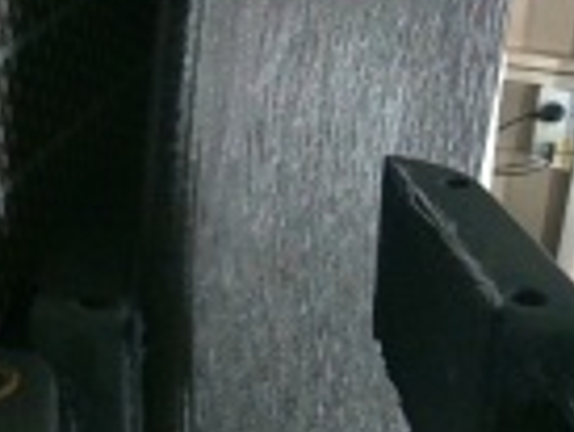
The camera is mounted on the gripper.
Depth of the spot at 194,73 from the viewer (mm)? No need to be exact. Return JSON. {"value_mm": 64}
I'd like the distance from the camera to the spot at 115,44. Give it in mm. No need to be exact. Return JSON. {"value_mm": 92}
The spot at 2,6 is less than 60 millimeters from camera, true? Return JSON. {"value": false}
What is the direct line distance between the spot at 98,94 and the spot at 2,6 (mm)? No need to be exact. Return JSON. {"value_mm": 17}
